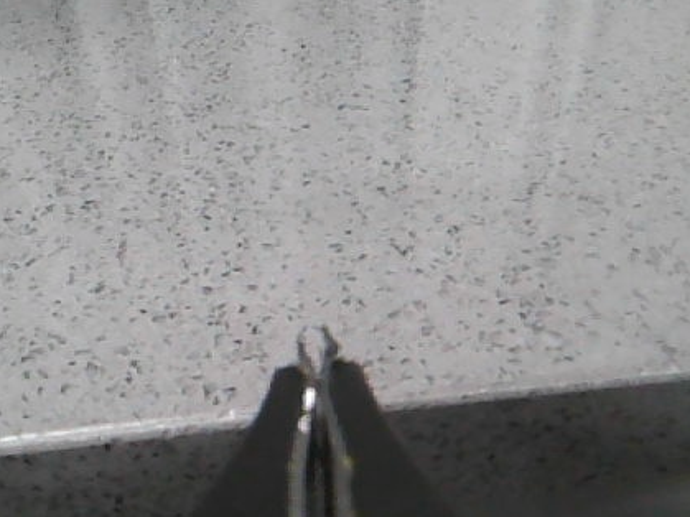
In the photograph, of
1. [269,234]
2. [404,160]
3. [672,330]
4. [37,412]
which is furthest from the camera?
[404,160]

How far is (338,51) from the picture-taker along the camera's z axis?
294 mm

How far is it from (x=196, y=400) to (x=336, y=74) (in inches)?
5.80

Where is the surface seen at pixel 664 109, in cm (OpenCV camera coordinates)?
(10.3, -4.8, 26.4)

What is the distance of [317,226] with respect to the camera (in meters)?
0.215

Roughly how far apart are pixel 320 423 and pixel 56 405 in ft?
0.304

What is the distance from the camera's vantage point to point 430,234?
213 mm

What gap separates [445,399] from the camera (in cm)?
17.3

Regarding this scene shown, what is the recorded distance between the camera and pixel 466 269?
203 millimetres

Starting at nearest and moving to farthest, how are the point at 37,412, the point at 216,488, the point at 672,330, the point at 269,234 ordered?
the point at 216,488, the point at 37,412, the point at 672,330, the point at 269,234

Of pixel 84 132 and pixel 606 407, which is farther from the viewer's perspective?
pixel 84 132

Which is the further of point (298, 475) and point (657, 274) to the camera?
point (657, 274)

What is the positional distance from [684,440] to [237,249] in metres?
0.114

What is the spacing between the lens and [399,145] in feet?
0.806

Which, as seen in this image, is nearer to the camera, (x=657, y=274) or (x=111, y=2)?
(x=657, y=274)

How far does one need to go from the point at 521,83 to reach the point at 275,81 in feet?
0.277

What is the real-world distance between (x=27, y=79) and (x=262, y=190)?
4.25 inches

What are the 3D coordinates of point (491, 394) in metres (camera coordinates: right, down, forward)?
(0.031, 0.028, 0.174)

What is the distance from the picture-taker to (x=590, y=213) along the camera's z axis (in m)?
0.221

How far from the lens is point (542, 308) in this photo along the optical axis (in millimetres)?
193

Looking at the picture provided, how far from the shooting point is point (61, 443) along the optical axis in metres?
0.163

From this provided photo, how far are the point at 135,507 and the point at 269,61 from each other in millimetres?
168

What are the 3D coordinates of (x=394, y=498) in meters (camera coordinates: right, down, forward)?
(0.005, 0.023, 0.081)
